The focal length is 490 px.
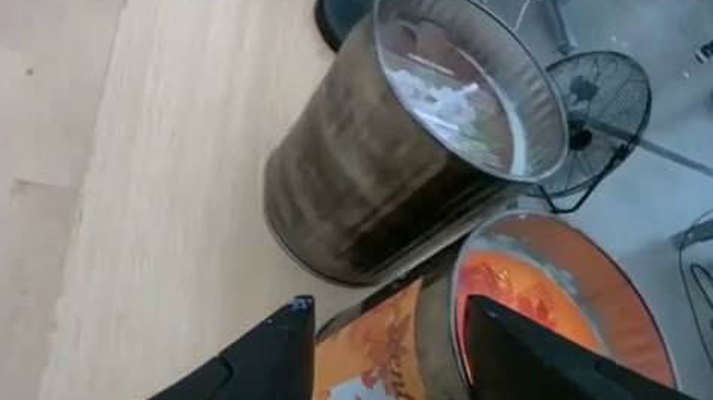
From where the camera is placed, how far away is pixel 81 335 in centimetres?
14.5

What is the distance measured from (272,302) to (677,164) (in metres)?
3.158

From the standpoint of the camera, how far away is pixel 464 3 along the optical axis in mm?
174

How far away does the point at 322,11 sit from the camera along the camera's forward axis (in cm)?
26.8

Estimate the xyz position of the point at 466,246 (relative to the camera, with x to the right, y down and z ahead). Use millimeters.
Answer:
(26, 11, 118)

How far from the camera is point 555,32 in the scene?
2761 millimetres

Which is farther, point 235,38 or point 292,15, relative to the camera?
point 292,15

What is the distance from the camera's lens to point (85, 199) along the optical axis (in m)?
0.166

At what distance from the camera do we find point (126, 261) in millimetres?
162

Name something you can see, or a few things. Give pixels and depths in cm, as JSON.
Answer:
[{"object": "orange candle tin", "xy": [376, 373], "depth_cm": 12.4}]

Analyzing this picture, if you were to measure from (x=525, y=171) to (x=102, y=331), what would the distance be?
0.142 metres

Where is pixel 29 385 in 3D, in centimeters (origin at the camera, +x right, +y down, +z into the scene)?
(-17.4, 9.9, 24.8)

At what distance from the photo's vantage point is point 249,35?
241 mm

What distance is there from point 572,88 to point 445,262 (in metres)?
1.716

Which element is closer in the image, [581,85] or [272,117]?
[272,117]

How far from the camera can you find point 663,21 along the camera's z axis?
3.601 meters

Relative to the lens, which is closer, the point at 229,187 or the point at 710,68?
the point at 229,187

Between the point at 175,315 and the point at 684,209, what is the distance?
9.784ft
